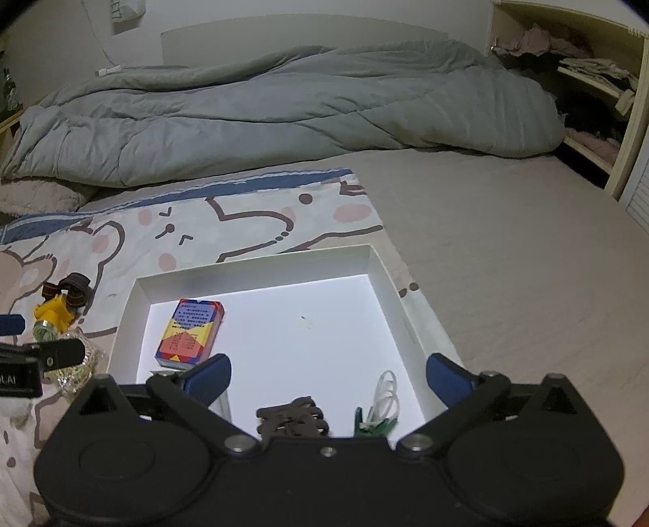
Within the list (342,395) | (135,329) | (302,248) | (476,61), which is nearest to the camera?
(342,395)

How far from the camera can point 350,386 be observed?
0.30m

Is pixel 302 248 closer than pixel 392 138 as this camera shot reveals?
Yes

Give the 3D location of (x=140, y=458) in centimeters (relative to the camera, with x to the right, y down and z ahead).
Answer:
(-3.8, 3.5, 4.4)

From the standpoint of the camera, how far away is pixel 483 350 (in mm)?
336

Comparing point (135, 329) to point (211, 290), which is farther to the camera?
point (211, 290)

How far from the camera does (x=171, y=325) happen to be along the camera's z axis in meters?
0.32

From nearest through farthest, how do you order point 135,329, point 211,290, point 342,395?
point 342,395, point 135,329, point 211,290

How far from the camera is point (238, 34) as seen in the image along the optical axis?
31.47 inches

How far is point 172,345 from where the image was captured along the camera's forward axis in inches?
11.84

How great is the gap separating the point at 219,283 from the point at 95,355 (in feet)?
0.66

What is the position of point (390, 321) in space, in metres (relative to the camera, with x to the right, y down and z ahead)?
(0.068, 0.046, 0.345)

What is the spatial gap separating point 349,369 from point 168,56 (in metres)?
1.25

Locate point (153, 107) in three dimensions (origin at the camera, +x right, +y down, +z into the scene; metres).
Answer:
(-0.493, -0.486, 0.628)

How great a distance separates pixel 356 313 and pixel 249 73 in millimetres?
886

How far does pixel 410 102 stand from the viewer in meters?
0.69

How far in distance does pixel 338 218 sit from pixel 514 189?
48.2cm

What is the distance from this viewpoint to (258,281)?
381mm

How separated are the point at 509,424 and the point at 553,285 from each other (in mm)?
488

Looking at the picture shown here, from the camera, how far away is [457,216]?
1.757 feet

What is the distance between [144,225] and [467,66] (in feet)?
3.83

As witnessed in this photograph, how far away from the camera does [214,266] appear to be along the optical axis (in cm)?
35.5

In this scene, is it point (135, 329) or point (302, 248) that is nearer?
point (135, 329)
